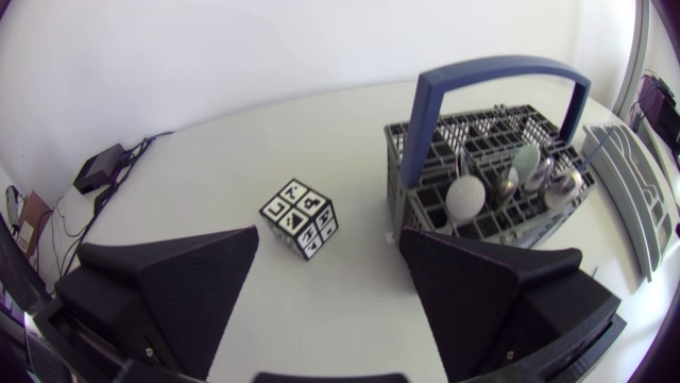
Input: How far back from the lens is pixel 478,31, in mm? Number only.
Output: 437
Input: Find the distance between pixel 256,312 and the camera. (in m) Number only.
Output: 0.238
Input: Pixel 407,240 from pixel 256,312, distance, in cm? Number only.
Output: 21.9
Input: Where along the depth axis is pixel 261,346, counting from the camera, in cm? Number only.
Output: 20.8
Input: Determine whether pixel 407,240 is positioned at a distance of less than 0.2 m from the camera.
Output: yep
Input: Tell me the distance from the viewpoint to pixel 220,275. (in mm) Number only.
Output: 76
